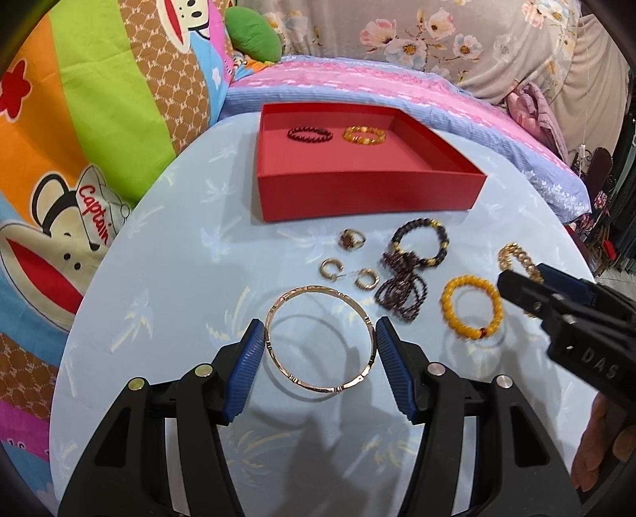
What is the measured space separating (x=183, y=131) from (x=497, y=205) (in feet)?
1.609

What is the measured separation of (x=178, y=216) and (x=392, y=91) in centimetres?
62.3

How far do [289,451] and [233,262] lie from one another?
143 mm

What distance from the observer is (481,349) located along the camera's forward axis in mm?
148

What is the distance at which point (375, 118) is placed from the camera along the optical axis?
0.371 metres

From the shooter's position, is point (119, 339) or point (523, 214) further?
point (523, 214)

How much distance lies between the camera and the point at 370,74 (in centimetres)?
74.0

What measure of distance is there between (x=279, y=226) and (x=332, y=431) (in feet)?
0.552

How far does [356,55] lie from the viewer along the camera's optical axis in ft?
2.986

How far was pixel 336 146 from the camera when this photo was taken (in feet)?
1.074

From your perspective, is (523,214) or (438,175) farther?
(523,214)

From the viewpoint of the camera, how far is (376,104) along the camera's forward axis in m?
0.458

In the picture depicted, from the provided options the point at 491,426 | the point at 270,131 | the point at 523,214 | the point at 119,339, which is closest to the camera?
the point at 491,426

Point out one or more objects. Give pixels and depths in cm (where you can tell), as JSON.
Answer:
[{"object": "dark red bead bracelet", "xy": [309, 133]}, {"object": "box", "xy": [358, 191], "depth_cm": 20.5}]

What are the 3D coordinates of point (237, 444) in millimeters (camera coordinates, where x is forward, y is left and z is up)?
(105, 46, -107)

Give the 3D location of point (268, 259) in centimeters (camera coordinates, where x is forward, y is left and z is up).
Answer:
(19.2, 4.0, -0.1)

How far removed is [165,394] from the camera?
63 millimetres

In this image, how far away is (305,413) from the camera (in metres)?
0.122
